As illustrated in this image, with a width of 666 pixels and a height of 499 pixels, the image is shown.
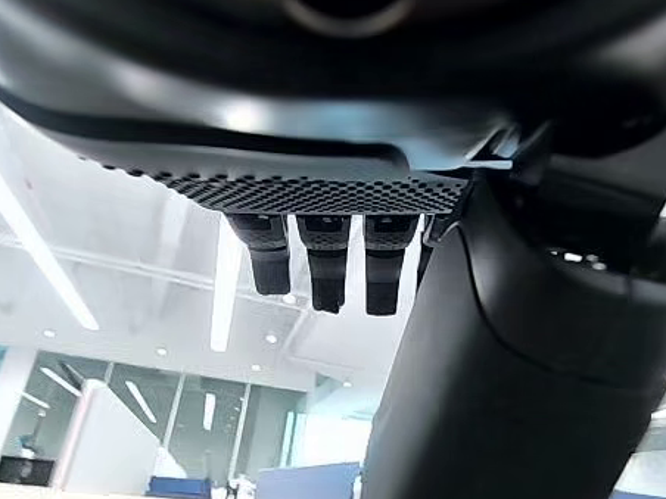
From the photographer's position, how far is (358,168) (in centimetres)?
6.4

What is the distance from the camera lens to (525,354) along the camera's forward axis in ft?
0.17

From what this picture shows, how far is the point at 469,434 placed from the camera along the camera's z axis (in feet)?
0.19

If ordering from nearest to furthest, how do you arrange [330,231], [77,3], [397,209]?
[77,3] → [397,209] → [330,231]

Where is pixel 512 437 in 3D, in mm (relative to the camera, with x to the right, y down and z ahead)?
(24, 25, 57)

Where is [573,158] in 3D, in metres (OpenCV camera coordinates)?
(0.027, -0.010, 0.049)

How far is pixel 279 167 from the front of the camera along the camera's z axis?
66 millimetres

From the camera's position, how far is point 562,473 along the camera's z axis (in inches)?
2.20

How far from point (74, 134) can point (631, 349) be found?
7.1 centimetres

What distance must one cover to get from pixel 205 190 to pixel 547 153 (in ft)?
0.19

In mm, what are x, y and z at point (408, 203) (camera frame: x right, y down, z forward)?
(15, -9, 91)

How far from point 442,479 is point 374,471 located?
0.01m

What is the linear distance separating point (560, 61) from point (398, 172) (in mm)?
27

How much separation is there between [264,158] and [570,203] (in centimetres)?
4.0

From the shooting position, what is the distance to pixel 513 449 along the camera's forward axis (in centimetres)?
5.7

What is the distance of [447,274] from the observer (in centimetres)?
6.1

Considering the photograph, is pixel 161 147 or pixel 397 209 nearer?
pixel 161 147

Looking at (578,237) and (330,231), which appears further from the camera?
(330,231)

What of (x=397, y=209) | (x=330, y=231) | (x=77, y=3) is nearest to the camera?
(x=77, y=3)

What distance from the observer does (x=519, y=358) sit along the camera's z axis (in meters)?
0.05

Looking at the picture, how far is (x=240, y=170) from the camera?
6.8 centimetres

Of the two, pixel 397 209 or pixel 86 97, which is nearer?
pixel 86 97

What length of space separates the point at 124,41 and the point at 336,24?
0.068 feet
